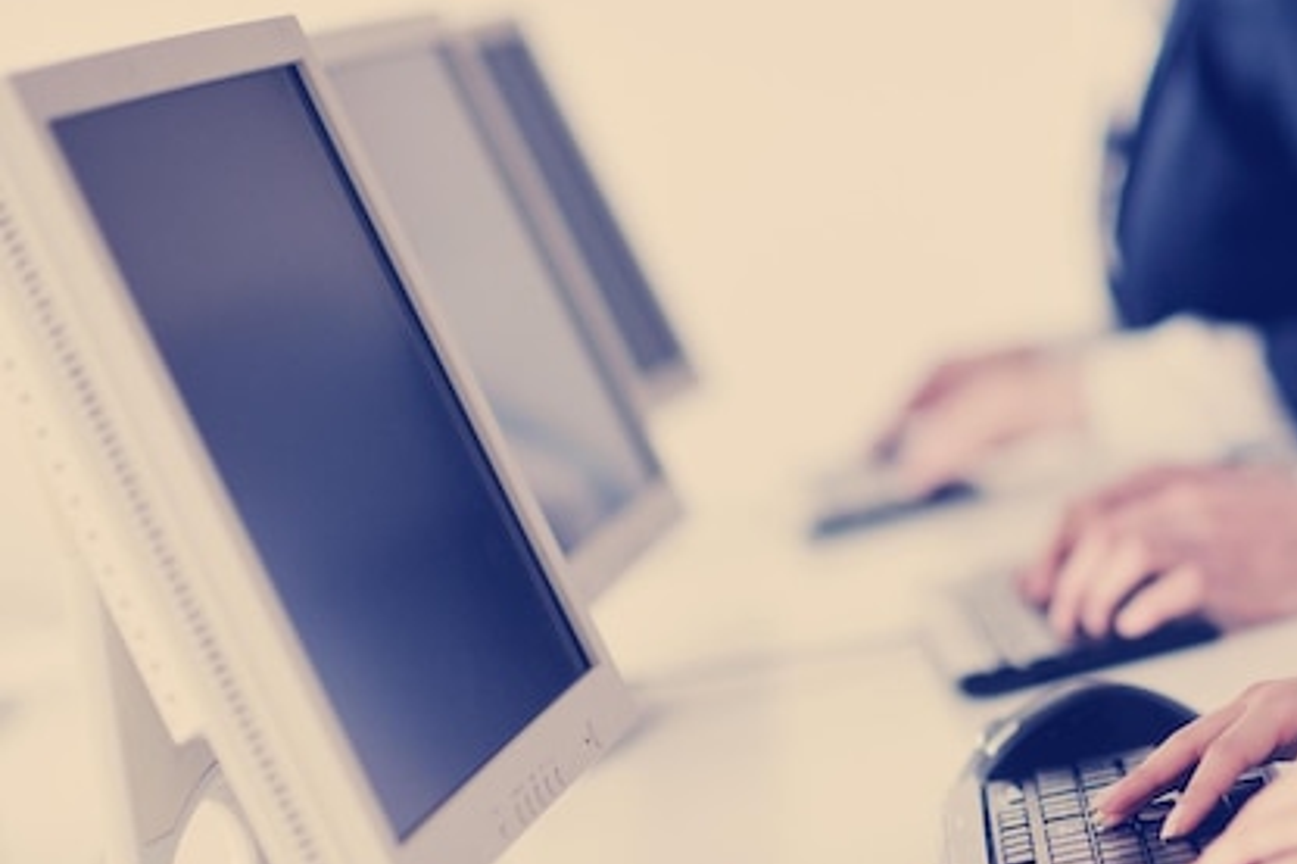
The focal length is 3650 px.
How much does the black computer mouse near (1077, 725) measure along its longest side? Measure in metres. Tell me briefly.

It measures roughly 0.10m.

Let me know the depth of the white computer monitor near (503, 291). Measure in metres. Tell me briefly.

That's 2.23m.

Guess how far the shirt cuff near (1183, 394) is from the lens. Measure in metres. Tell me briefly.

I'd estimate 2.73m.

